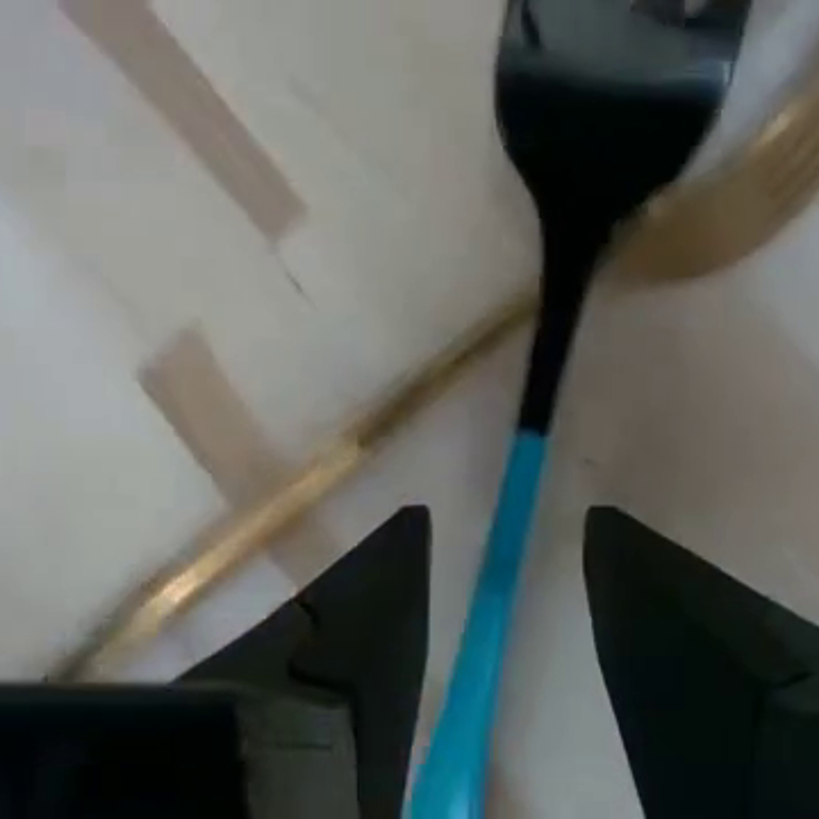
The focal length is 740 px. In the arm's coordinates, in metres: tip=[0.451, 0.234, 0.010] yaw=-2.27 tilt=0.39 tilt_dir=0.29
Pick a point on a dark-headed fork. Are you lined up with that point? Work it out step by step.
Dark-headed fork: at (503, 572)
Spot straight below the gripper: (515, 539)
Offset right in the image ≈ -0.001 m
Offset up in the image ≈ -0.005 m
Image right, in the arm's axes = (cos(yaw), sin(yaw)) = (cos(-2.27), sin(-2.27)) = (-0.644, -0.765)
Image up, in the arm's axes = (-sin(yaw), cos(yaw)) = (0.765, -0.644)
Move = offset right * image right + offset up * image up = -0.001 * (-0.644, -0.765) + (-0.005) * (0.765, -0.644) = (-0.003, 0.004) m
New position = tip + move = (0.451, 0.234) + (-0.003, 0.004) = (0.448, 0.238) m
Length of the move = sqrt((-0.003)^2 + 0.004^2) = 0.005 m
Lined up (within 0.02 m)? 0.005 < 0.02, so yes
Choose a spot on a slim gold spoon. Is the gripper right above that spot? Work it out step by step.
Slim gold spoon: at (274, 513)
Spot straight below the gripper: (515, 539)
Offset right in the image ≈ -0.040 m
Offset up in the image ≈ 0.000 m
Image right, in the arm's axes = (cos(yaw), sin(yaw)) = (cos(-2.27), sin(-2.27)) = (-0.644, -0.765)
Image up, in the arm's axes = (-sin(yaw), cos(yaw)) = (0.765, -0.644)
Move = offset right * image right + offset up * image up = -0.040 * (-0.644, -0.765) + 0.000 * (0.765, -0.644) = (0.026, 0.031) m
New position = tip + move = (0.451, 0.234) + (0.026, 0.031) = (0.477, 0.265) m
Length of the move = sqrt(0.026^2 + 0.031^2) = 0.040 m
Lined up (within 0.02 m)? 0.040 >= 0.02, so no
